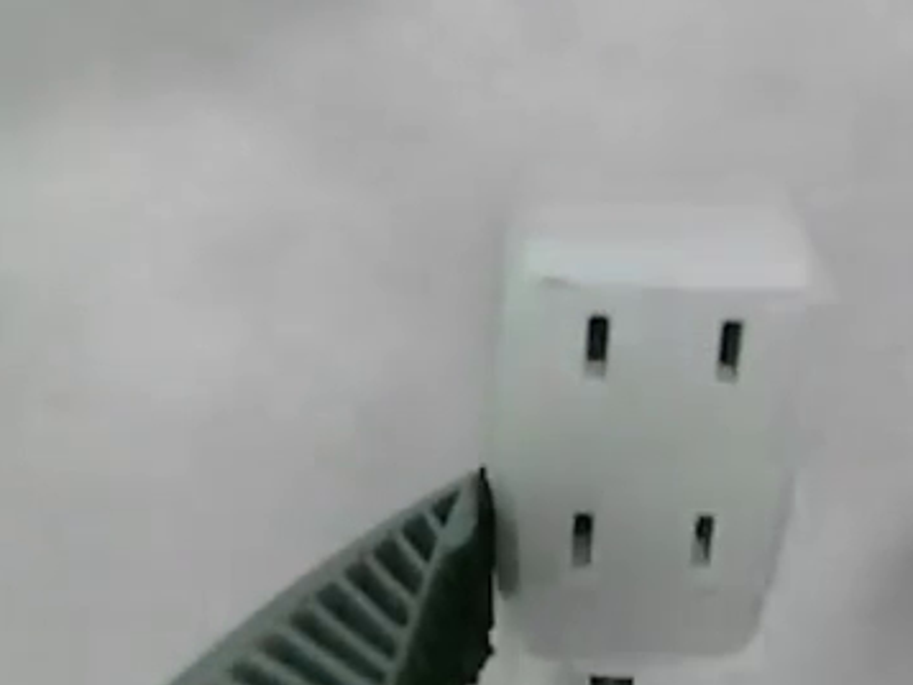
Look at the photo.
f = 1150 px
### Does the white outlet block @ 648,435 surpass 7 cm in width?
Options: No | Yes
No

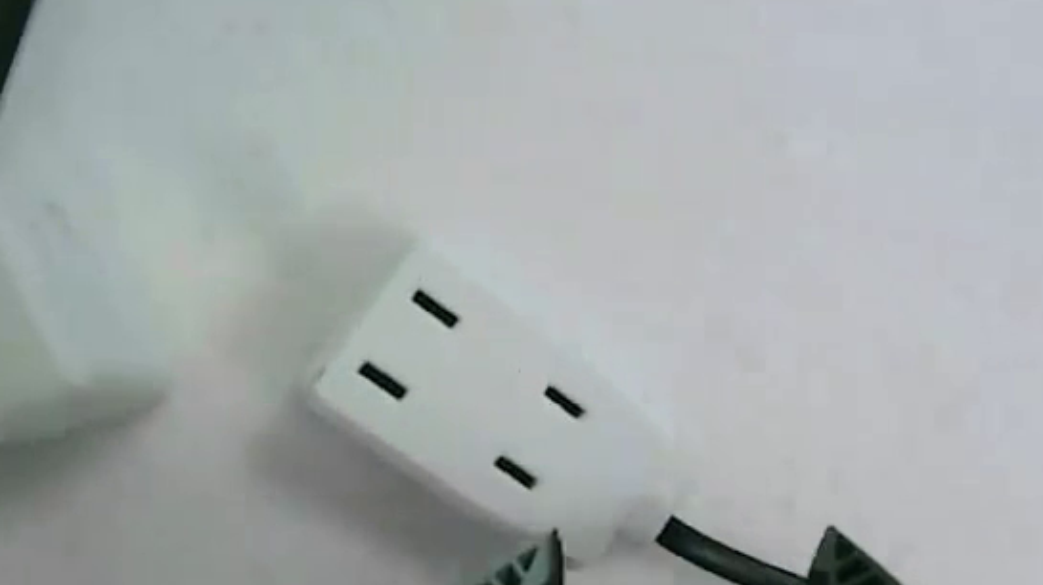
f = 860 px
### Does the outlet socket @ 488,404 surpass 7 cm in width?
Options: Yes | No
No

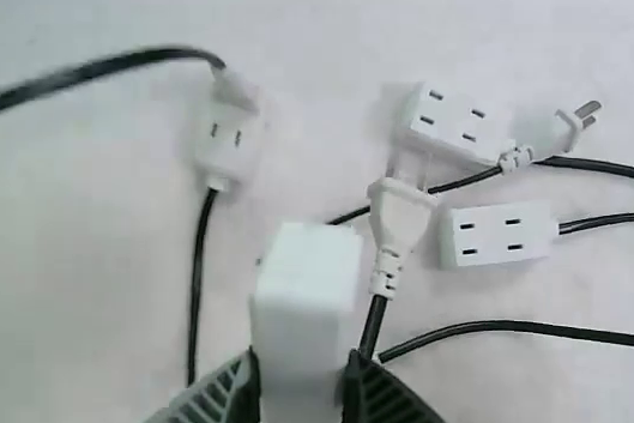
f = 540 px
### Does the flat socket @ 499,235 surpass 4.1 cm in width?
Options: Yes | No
No

